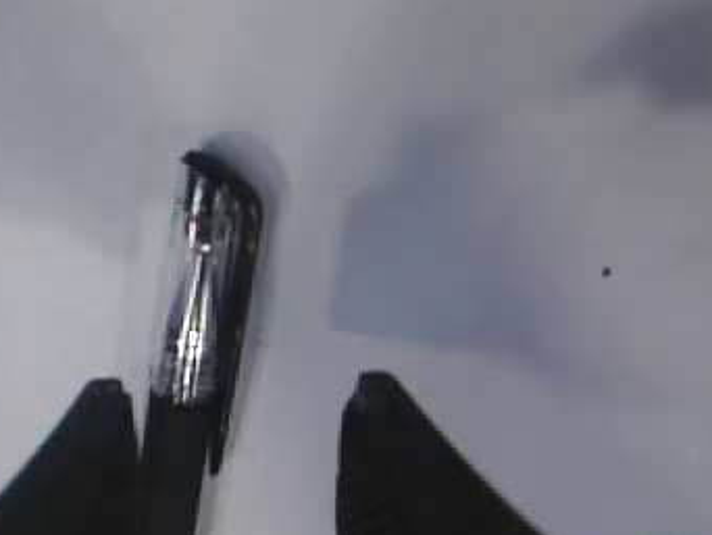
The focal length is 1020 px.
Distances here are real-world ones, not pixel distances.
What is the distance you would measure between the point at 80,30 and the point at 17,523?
0.281 feet

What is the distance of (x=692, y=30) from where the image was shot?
14.7 cm

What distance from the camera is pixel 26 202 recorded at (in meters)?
0.15

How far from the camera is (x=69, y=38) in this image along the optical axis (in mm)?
147

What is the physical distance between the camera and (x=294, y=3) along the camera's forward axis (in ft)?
0.48

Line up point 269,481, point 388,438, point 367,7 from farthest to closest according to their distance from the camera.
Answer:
point 269,481
point 367,7
point 388,438

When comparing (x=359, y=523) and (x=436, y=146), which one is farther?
(x=436, y=146)

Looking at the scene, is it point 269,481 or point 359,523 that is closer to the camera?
point 359,523

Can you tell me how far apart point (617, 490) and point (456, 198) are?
0.05 meters

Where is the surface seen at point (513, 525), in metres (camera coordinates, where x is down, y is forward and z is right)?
(0.021, 0.089, 0.013)

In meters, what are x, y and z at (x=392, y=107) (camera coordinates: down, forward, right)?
(-0.024, 0.150, 0.005)

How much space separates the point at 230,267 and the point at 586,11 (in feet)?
0.21

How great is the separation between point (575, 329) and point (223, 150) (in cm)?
5.9

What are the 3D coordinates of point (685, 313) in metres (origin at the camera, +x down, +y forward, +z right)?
(0.006, 0.159, 0.048)

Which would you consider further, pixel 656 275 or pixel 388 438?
pixel 656 275

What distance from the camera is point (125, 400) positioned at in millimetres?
109

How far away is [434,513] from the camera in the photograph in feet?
0.29

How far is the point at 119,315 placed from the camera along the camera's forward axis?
0.16 metres

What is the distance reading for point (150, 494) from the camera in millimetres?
159

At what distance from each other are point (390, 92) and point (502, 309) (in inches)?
1.46

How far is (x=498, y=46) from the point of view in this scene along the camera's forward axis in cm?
14.7

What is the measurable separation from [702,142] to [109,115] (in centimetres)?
8.6

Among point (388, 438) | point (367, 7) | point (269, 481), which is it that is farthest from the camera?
point (269, 481)
